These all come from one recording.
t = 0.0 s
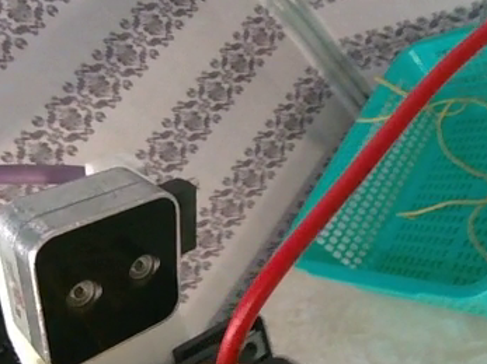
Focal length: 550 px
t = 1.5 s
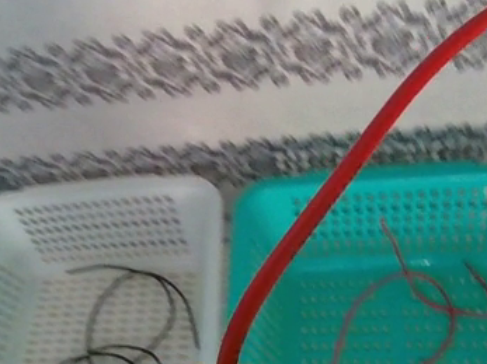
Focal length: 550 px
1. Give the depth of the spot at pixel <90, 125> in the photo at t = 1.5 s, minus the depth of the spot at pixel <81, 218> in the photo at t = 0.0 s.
15.3in
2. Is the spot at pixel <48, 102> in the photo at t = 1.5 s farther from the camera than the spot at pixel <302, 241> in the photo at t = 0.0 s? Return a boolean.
true
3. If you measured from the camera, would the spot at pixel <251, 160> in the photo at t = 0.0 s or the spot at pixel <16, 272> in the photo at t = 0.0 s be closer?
the spot at pixel <16, 272> in the photo at t = 0.0 s
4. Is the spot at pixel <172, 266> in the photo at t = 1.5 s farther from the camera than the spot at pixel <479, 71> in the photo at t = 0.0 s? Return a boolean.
false
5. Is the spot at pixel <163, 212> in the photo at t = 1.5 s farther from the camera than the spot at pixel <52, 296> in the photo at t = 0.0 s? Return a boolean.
true
